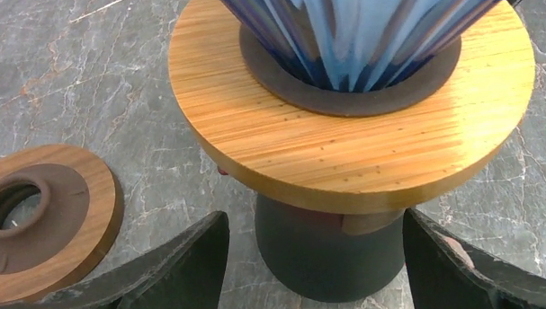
For this photo, is the point at (143, 225) or the point at (137, 108) closer to the camera?
Answer:
the point at (143, 225)
How far from the point at (431, 283) is the point at (529, 130)?
Answer:
around 0.204 metres
quick q: the point at (529, 130) under 0.1 metres from the cam? (yes/no)
Answer:
no
Need to know the nearer one: the point at (431, 283) or the point at (264, 303).
Answer:
the point at (431, 283)
How far away from the viewer does the point at (148, 254) sit?
Answer:
around 0.104 metres
How far is the point at (143, 225) to the point at (137, 108)?
Answer:
around 0.095 metres
I'd like the distance from the camera to the point at (16, 41).
Answer:
around 0.351 metres
